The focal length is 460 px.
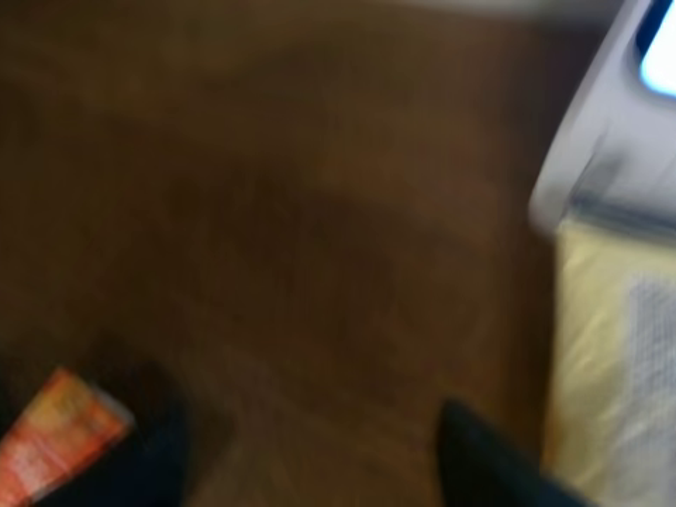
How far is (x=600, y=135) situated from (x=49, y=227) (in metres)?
0.27

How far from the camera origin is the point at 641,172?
15.7 centimetres

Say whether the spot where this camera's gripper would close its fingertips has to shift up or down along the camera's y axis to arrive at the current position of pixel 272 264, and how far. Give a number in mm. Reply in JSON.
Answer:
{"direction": "up", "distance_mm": 29}

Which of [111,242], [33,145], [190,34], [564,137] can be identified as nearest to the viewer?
[564,137]

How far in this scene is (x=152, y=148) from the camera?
0.880ft

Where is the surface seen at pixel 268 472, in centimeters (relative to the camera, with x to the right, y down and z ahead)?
(-2.7, 8.5, 17.6)

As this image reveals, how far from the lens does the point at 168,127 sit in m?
0.27

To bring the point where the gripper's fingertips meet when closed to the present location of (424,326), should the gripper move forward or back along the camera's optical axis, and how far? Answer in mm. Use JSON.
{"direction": "forward", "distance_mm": 99}

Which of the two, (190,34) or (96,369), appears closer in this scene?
(96,369)

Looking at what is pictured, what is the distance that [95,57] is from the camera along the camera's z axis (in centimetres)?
32.2

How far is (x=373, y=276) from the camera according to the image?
0.681ft

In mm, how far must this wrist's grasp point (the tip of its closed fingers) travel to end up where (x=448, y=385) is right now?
101

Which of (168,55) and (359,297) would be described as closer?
(359,297)

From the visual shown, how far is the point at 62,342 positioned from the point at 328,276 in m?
0.14

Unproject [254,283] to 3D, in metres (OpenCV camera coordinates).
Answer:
(-0.040, 0.014, 0.215)

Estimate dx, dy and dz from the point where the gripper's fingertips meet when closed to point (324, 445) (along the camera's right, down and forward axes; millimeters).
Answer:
(1, 40, 83)

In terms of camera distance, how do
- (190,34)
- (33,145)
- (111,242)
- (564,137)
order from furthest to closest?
(190,34), (33,145), (111,242), (564,137)

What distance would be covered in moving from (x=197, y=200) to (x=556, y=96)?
0.638 ft

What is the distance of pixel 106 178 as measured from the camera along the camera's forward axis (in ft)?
0.86

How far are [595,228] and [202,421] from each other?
0.583ft

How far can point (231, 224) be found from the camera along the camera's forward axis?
0.23 metres

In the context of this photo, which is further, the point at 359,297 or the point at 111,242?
the point at 111,242

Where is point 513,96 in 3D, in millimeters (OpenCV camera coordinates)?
(91, -82, 243)

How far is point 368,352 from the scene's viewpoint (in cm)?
19.2

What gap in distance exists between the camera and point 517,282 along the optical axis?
0.20m

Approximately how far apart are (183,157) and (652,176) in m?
0.22

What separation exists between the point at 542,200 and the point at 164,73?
0.816 ft
